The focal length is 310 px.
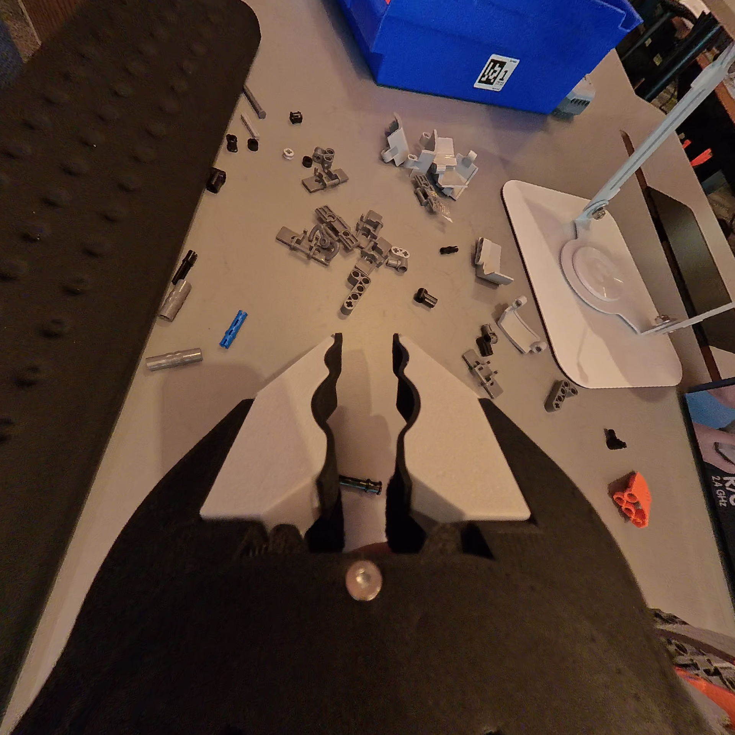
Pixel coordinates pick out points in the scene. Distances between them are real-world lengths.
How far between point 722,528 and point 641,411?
0.102 m

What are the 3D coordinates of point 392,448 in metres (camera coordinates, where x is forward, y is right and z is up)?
(0.184, 0.015, -0.048)

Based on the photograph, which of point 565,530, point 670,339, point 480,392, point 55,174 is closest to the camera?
point 565,530

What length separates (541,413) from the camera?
9.12 inches

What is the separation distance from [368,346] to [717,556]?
31.8cm

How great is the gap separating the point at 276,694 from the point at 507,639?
0.032 m

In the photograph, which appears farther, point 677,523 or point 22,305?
point 677,523

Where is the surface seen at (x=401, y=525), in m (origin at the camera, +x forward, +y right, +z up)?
(0.170, 0.019, -0.087)

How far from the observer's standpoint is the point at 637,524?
0.215 metres

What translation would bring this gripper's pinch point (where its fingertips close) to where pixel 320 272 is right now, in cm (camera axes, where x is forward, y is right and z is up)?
(5.7, -3.2, 5.0)

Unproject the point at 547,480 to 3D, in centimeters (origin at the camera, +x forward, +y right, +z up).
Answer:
(7.0, 4.1, -2.6)

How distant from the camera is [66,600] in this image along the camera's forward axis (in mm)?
119

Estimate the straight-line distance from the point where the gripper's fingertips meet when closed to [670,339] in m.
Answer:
0.362

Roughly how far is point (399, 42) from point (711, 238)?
20.59 inches

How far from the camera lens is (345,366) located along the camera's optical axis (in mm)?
192

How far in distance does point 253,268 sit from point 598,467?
0.284m

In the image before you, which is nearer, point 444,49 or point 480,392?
point 480,392

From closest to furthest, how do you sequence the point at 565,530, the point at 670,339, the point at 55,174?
the point at 565,530 → the point at 55,174 → the point at 670,339

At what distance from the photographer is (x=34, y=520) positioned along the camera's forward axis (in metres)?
0.112

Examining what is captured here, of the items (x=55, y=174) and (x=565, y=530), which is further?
(x=55, y=174)

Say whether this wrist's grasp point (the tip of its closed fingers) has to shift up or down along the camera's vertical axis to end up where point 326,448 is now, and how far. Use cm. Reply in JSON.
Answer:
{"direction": "down", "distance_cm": 3.5}

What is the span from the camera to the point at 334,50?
0.301 metres

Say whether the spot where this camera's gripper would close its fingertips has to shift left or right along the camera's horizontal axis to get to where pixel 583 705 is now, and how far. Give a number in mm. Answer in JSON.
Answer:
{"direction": "right", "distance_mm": 26}

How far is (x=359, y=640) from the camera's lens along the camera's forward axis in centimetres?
4.3

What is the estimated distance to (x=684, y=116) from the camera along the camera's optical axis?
0.232m

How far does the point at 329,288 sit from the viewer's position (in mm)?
207

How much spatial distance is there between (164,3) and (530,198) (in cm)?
33.8
